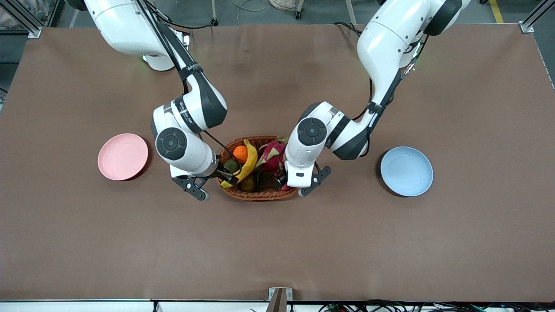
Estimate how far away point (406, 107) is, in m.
1.209
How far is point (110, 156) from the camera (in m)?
1.146
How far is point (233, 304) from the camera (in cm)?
96.6
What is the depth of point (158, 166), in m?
1.140
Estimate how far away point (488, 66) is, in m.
1.283
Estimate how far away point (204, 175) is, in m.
0.736
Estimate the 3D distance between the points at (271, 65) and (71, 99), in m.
0.889
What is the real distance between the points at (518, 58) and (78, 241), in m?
1.980
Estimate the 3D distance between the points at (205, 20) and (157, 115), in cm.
209.8
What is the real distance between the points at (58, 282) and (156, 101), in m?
0.757
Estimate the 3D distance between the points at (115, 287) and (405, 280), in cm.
99.1
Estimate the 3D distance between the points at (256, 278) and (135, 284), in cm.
41.5
